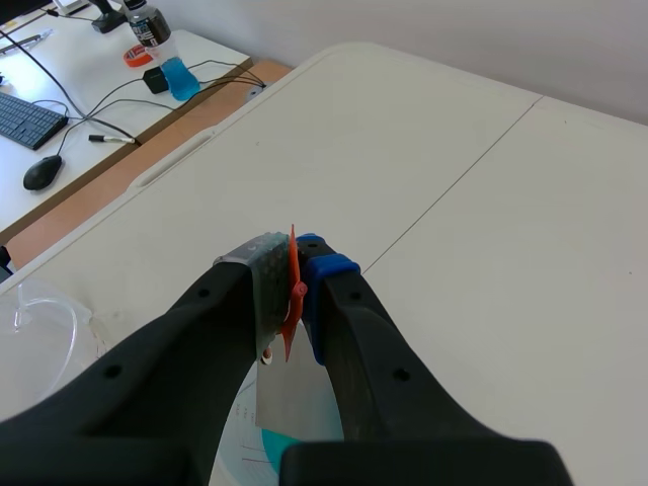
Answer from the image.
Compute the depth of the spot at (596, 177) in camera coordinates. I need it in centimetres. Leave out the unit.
30.9

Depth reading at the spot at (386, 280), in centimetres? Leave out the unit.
30.1

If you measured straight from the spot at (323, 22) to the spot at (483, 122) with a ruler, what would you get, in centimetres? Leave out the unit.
50.6

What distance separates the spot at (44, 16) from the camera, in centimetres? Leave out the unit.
150.6

